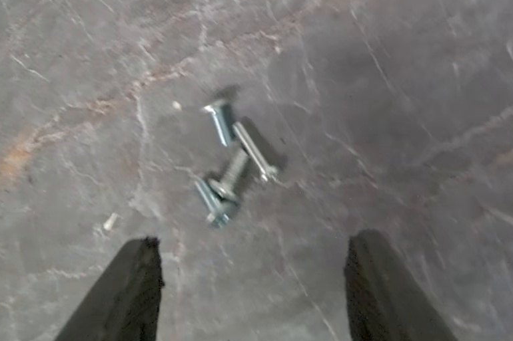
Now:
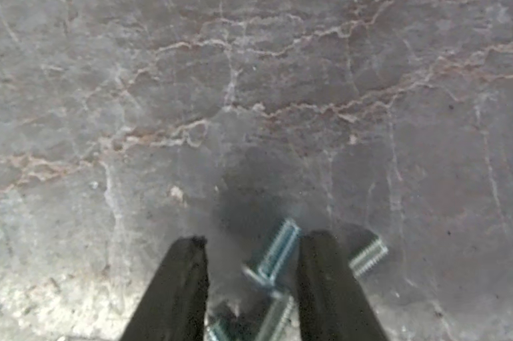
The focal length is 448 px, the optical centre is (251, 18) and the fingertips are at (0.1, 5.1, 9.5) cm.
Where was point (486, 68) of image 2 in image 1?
out of view
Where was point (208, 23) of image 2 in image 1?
[187, 4]
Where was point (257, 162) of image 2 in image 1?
[222, 77]
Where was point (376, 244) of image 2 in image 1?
[303, 114]
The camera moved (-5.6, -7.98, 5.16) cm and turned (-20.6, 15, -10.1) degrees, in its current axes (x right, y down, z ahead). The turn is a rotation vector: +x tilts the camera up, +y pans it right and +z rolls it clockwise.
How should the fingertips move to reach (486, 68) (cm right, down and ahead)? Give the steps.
Same point in image 1: out of view, so can't triangulate
Depth ≈ 11.0 cm
Right of the camera = (x - centre x) × depth / focal length = (486 - 251) × 11.0 / 448 = 5.8 cm
Down from the camera = (y - centre y) × depth / focal length = (68 - 18) × 11.0 / 448 = 1.2 cm
From the fingertips = (right, down, depth) - fingertips = (5.8, 1.2, 11.0) - (0.1, 5.1, 9.5) = (5.7, -3.9, 1.5) cm
Between the fingers? no
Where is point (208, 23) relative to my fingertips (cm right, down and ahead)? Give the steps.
Same point in image 1: (187, 4)
Lens distortion: small
Without the rotation = (187, 4) rotated by (20.6, -15, 10.1) degrees = (67, -200)
Shift in y = -200 - 23 = -223 px
Pixels from centre = -200 - 18 = -218 px
Depth = (focal length × move down - pixels from centre × move ahead) / shift = (448 × (-7.98) - (-218) × 5.16) / (-223) = (-3575.04 - (-1124.88)) / (-223) = -2450.16 / (-223) = 11.0 cm
Right of the camera = (x - centre x) × depth / focal length = (208 - 251) × 11.0 / 448 = -1.1 cm
Down from the camera = (y - centre y) × depth / focal length = (23 - 18) × 11.0 / 448 = 0.1 cm
From the fingertips = (right, down, depth) - fingertips = (-1.1, 0.1, 11.0) - (0.1, 5.1, 9.5) = (-1.2, -5.0, 1.5) cm
Between the fingers? no
